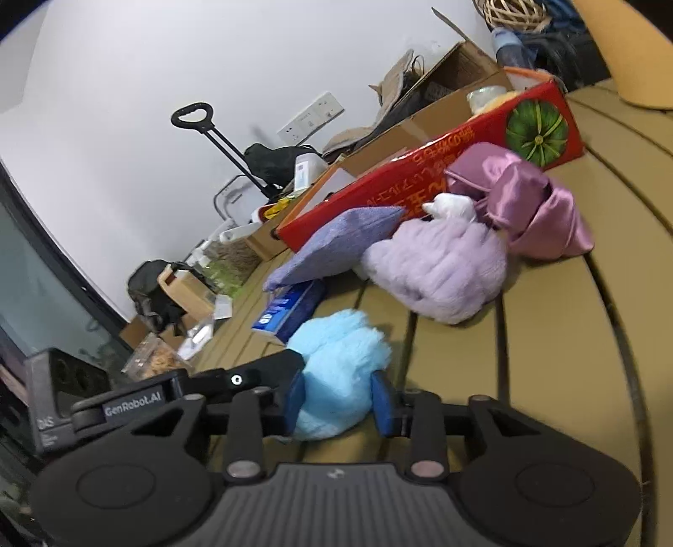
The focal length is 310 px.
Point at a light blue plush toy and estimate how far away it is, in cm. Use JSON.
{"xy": [342, 350], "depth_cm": 14.5}
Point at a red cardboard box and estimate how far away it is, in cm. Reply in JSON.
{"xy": [536, 124], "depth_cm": 17.8}
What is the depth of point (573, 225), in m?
0.12
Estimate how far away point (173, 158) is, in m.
1.21
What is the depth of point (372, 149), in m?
0.45
